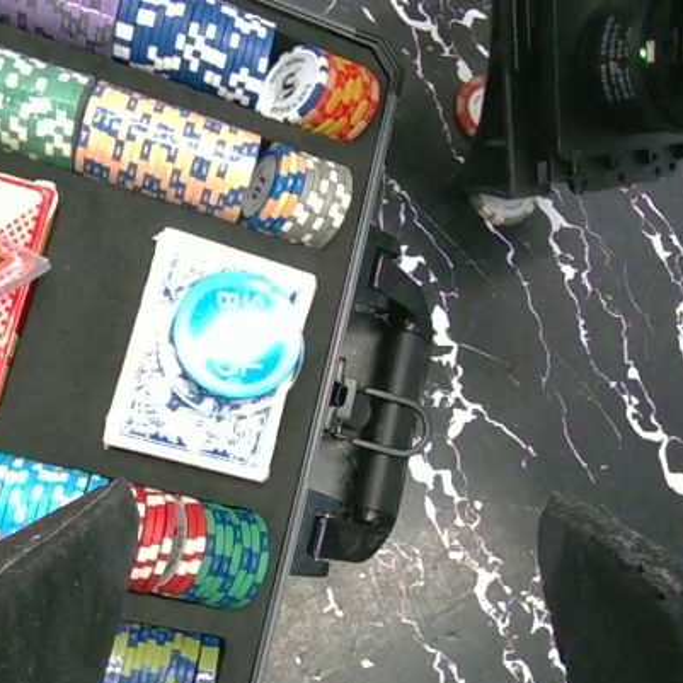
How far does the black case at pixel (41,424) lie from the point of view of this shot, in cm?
28.2 centimetres.

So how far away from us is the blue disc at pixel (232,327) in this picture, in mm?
282 millimetres.

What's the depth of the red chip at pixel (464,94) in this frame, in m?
0.402 metres.

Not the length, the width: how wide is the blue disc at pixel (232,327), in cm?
5.0 centimetres.

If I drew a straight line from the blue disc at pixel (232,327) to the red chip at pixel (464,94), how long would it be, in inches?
8.5 inches.

